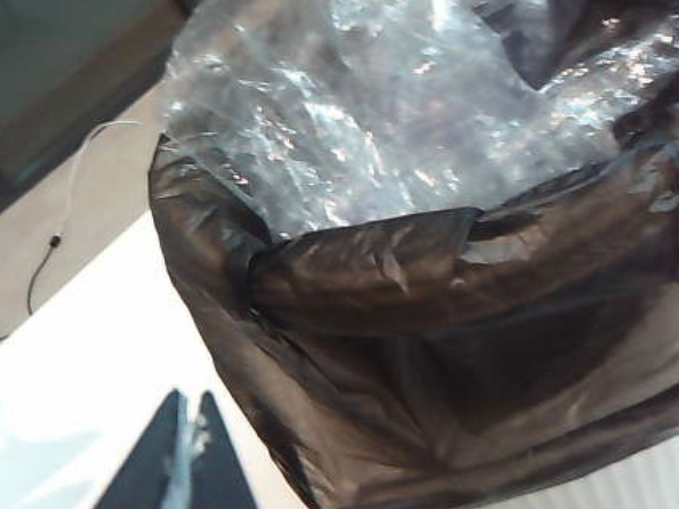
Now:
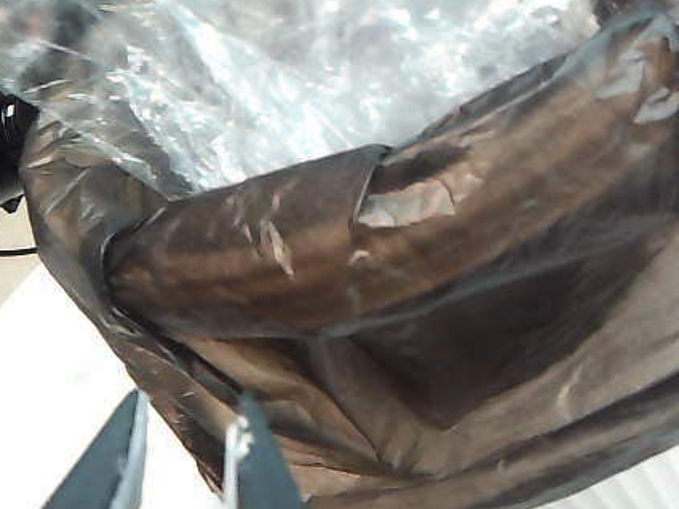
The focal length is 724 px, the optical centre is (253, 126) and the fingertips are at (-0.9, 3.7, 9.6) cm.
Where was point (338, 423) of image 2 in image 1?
[402, 418]
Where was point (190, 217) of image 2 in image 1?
[326, 245]
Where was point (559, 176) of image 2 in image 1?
[599, 241]
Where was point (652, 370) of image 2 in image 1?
[642, 393]
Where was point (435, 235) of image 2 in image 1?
[512, 272]
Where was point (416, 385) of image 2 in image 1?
[464, 394]
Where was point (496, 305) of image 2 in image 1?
[532, 336]
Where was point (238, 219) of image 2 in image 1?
[365, 249]
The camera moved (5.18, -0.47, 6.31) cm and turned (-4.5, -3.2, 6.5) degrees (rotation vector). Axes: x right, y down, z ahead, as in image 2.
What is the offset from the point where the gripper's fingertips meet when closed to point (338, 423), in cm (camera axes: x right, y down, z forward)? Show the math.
Same point in image 1: (402, 418)
Lens distortion: small
With the camera's turn undone = (402, 418) rotated by (4.5, 3.2, -6.5) degrees = (469, 337)
Shift in x = 469 - 338 = 131 px
Pixels from centre = 469 - 253 = 216 px
Depth = (focal length * move right - pixels from centre * move ahead) / shift = (724 * 5.18 - 216 * 6.31) / 131 = (3750.32 - 1362.96) / 131 = 2387.36 / 131 = 18.2 cm
Right of the camera = (x - centre x) * depth / focal length = (338 - 253) * 18.2 / 724 = 2.1 cm
Down from the camera = (y - centre y) * depth / focal length = (423 - 126) * 18.2 / 724 = 7.5 cm
Offset = (right, down, depth) - fingertips = (2.1, 7.5, 18.2) - (-0.9, 3.7, 9.6) = (3.0, 3.8, 8.6) cm
If I closed now, would that point be between the fingertips? no
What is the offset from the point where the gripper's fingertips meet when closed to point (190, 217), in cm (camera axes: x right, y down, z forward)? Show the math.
Same point in image 1: (326, 245)
Lens distortion: small
With the camera's turn undone = (326, 245) rotated by (4.5, 3.2, -6.5) degrees = (376, 177)
Shift in x = 376 - 190 = 186 px
Pixels from centre = 376 - 253 = 123 px
Depth = (focal length * move right - pixels from centre * move ahead) / shift = (724 * 5.18 - 123 * 6.31) / 186 = (3750.32 - 776.13) / 186 = 2974.19 / 186 = 16.0 cm
Right of the camera = (x - centre x) * depth / focal length = (190 - 253) * 16.0 / 724 = -1.4 cm
Down from the camera = (y - centre y) * depth / focal length = (217 - 126) * 16.0 / 724 = 2.0 cm
Offset = (right, down, depth) - fingertips = (-1.4, 2.0, 16.0) - (-0.9, 3.7, 9.6) = (-0.5, -1.7, 6.4) cm
If I closed now, would that point be between the fingertips? no
